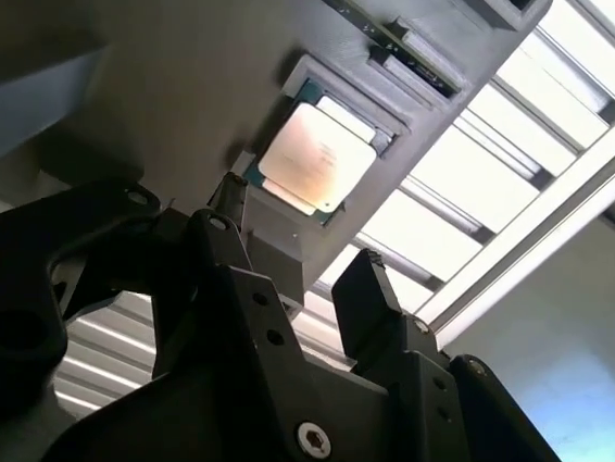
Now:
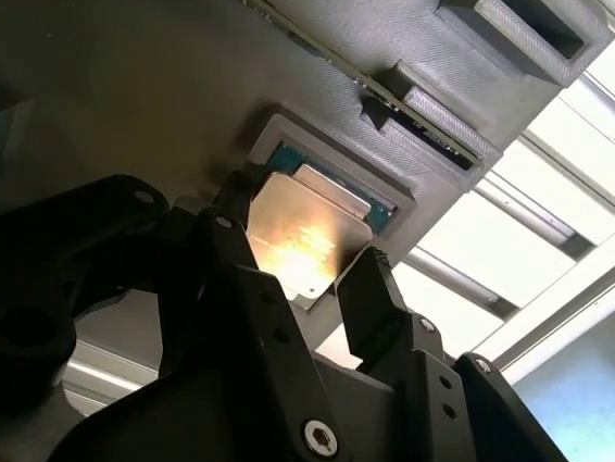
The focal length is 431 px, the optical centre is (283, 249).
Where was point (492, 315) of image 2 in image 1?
[473, 241]
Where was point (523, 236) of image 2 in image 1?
[497, 169]
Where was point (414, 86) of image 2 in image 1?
[409, 30]
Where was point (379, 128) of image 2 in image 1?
[383, 64]
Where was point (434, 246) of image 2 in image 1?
[426, 177]
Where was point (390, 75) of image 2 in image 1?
[392, 25]
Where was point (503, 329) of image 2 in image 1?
[482, 254]
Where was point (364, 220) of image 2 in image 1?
[370, 144]
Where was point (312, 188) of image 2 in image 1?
[330, 116]
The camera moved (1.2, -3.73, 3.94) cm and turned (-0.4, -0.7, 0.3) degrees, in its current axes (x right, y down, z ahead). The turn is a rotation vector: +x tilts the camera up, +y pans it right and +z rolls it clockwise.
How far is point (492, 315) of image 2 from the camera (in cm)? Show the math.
In image 1: (473, 241)
Lens distortion: small
Corrected for the turn = (473, 241) rotated by (0.4, 0.7, -0.3) degrees = (479, 237)
Parallax in y = 237 − 315 = -78 px
Pixels from centre = 237 − 249 = -12 px
Depth = (focal length × move down − pixels from centre × move ahead) / parallax = (431 × (-3.73) − (-12) × 3.94) / (-78) = (-1607.63 − (-47.28)) / (-78) = -1560.35 / (-78) = 20.0 cm
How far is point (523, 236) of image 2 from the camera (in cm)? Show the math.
In image 1: (497, 169)
Lens distortion: small
Corrected for the turn = (497, 169) rotated by (0.4, 0.7, -0.3) degrees = (503, 164)
Parallax in y = 164 − 236 = -72 px
Pixels from centre = 164 − 249 = -85 px
Depth = (focal length × move down − pixels from centre × move ahead) / parallax = (431 × (-3.73) − (-85) × 3.94) / (-72) = (-1607.63 − (-334.9)) / (-72) = -1272.73 / (-72) = 17.7 cm
